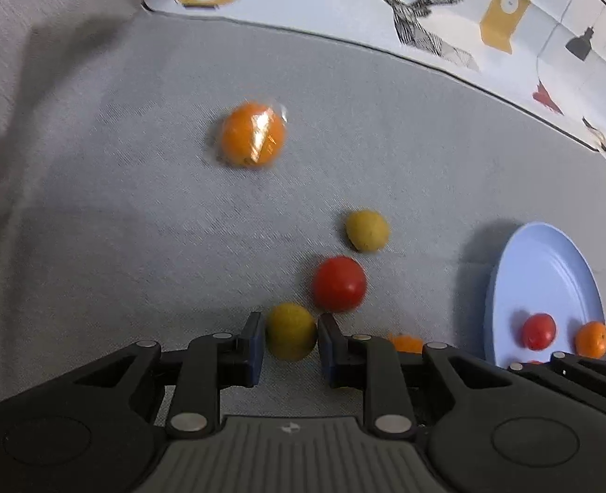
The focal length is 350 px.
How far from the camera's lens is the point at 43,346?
0.453ft

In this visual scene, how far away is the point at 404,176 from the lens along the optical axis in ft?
0.842

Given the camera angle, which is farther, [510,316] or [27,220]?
[510,316]

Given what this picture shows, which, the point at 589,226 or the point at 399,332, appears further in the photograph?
the point at 589,226

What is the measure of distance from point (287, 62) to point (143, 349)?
0.832 ft

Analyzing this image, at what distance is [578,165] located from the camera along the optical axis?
372 mm

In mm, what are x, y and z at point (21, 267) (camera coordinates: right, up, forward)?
(-155, -13, 144)

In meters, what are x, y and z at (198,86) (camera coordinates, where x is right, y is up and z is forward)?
(-0.075, 0.116, 0.226)

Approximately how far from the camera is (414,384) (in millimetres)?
94

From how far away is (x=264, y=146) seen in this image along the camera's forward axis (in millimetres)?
196

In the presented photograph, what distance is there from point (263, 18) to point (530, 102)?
373 millimetres

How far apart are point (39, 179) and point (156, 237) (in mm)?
88

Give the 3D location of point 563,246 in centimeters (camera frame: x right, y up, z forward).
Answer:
(25.6, -0.2, 27.0)

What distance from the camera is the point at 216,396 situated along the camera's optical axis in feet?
0.232

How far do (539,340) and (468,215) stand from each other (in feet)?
0.396

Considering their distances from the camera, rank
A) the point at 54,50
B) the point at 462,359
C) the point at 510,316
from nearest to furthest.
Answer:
the point at 462,359, the point at 54,50, the point at 510,316

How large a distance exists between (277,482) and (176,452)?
1.9 centimetres

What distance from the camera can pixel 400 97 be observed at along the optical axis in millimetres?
288

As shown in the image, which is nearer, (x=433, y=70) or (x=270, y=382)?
(x=270, y=382)

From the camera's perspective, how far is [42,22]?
0.093 meters

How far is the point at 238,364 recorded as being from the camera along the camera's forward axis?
0.323ft

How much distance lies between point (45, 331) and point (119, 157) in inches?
4.47

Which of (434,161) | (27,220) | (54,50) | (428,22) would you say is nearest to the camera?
(54,50)
